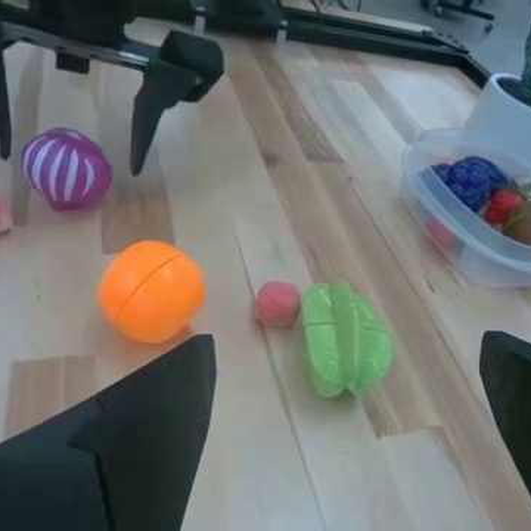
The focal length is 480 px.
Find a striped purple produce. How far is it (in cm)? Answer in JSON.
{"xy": [65, 167], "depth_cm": 28.7}
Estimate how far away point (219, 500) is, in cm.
21.4
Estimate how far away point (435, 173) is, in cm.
40.2
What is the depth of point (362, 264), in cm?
35.6
